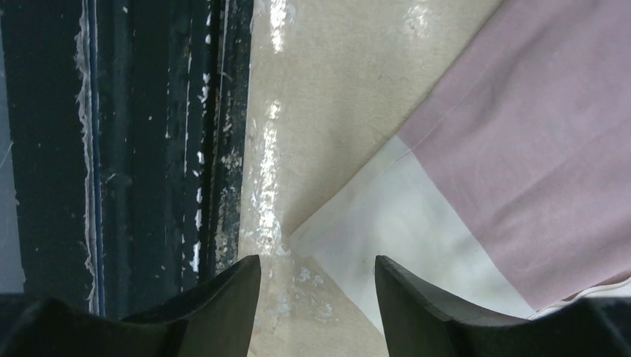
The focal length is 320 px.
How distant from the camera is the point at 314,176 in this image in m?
0.166

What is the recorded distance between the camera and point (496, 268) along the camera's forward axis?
6.39 inches

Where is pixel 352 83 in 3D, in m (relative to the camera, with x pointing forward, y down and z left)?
(0.153, -0.047, -0.015)

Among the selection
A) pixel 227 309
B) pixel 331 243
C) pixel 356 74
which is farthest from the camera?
pixel 331 243

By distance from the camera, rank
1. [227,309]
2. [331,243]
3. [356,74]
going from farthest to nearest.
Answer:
[331,243]
[356,74]
[227,309]

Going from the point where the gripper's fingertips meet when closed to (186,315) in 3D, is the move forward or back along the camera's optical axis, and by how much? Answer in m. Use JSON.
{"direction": "back", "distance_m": 0.073}

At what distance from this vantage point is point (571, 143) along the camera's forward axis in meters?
0.145

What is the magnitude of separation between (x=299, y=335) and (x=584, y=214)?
0.160 meters

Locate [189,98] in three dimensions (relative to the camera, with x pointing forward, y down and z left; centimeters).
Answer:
(16.3, -4.2, 6.7)

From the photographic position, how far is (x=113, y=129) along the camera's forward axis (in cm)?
17.0

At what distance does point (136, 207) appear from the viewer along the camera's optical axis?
179mm

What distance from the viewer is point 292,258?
0.178m

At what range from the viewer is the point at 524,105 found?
14.4 centimetres

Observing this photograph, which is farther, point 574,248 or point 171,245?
point 171,245

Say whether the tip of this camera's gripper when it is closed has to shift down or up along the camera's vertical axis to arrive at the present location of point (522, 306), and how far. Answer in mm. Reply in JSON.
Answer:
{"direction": "down", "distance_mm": 28}

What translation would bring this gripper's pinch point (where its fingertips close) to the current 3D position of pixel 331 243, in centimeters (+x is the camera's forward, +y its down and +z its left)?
(2.6, -0.3, -0.8)

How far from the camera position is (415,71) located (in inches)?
5.83

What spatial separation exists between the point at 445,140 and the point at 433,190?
0.082 ft

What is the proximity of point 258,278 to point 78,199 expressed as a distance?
120mm

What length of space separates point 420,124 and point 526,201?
0.063 m

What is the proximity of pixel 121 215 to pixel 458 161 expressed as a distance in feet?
0.599

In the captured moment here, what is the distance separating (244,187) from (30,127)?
12.1 cm

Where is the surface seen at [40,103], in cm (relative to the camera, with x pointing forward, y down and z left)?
(16.9, -4.2, 14.9)

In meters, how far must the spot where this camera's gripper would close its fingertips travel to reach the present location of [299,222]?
0.032

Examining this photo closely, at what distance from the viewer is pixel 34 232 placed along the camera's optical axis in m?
0.188

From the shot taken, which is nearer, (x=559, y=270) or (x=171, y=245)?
(x=559, y=270)
